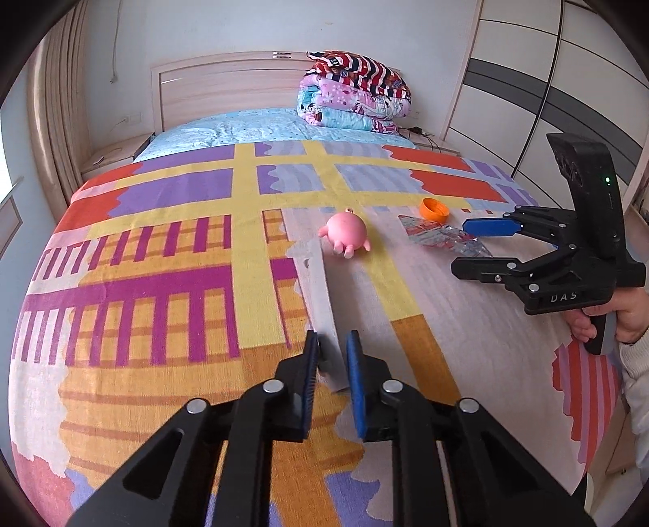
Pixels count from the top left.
Query: Estimate depth: the spot at (474,315). Measure in centimetres.
Result: The spot at (474,315) lies at roughly 15.9 centimetres from the camera.
Query: Where in the image do you see a long grey cardboard strip, and how far from the camera (in centimetres)? Answer "null" if you can't see it.
Result: (321,296), 14.0 centimetres
Query: Point to the patchwork bedspread. Answer "null" if you can't see it.
Result: (162,259)
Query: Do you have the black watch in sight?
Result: No.
